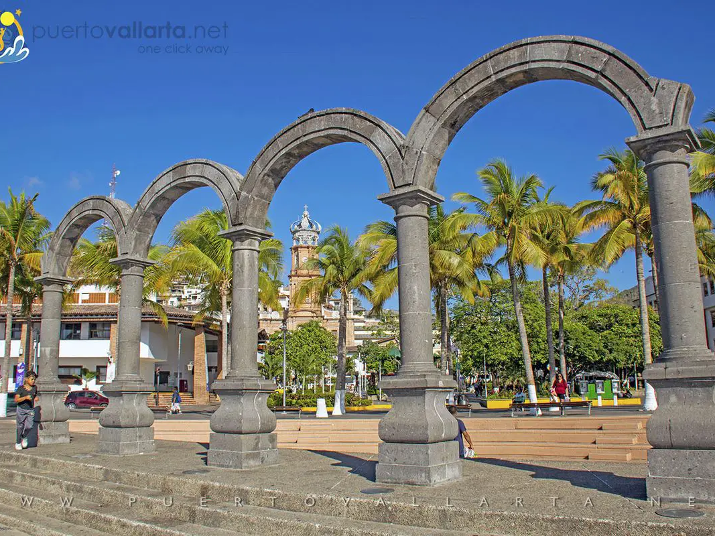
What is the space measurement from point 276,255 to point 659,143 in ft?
86.6

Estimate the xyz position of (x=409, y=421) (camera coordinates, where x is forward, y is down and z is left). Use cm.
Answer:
(830, 204, -69)

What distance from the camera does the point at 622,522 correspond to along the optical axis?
5.35 meters

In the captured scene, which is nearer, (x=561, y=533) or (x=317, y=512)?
(x=561, y=533)

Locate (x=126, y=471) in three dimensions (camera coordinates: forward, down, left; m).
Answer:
(9.37, 3.06, 3.47)

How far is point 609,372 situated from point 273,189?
50.5 m

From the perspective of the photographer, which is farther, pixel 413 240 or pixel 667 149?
pixel 413 240

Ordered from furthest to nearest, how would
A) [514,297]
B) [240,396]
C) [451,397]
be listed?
[451,397] > [514,297] > [240,396]

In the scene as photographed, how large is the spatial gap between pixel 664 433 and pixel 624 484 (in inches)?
39.2

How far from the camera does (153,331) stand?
4741 cm

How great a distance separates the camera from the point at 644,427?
12.2 meters

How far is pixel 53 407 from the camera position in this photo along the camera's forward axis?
13.9 metres

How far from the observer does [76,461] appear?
34.9ft

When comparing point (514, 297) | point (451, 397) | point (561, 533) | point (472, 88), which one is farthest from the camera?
point (451, 397)

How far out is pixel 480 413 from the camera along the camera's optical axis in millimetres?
25493

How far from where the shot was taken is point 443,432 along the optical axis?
8283 millimetres

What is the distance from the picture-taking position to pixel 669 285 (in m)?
7.19

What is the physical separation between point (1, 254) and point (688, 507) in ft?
105

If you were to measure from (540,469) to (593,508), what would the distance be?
294cm

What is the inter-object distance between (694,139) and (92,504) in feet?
29.8

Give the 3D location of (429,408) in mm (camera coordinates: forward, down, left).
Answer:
(8330, 1877, -958)

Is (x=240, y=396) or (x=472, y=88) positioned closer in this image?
(x=472, y=88)

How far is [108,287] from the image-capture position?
1432 inches
